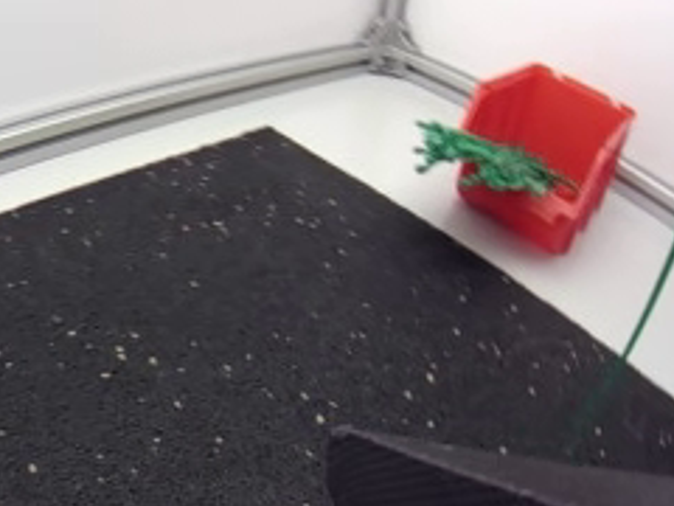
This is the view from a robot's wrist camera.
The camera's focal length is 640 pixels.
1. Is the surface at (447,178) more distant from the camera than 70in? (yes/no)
no
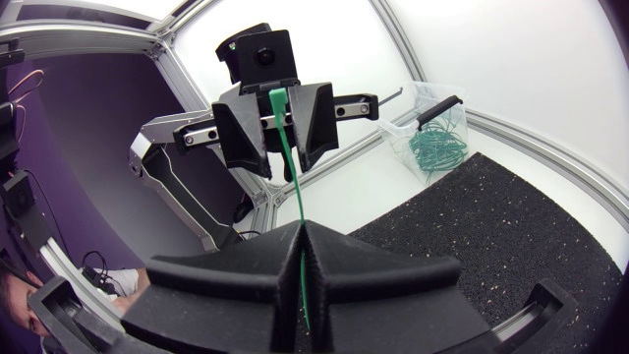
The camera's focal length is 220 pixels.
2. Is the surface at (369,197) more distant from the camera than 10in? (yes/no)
yes
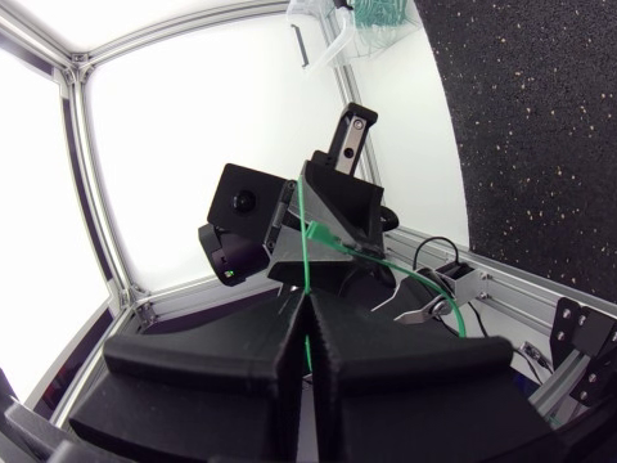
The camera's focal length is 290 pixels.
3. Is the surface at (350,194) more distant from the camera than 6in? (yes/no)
yes
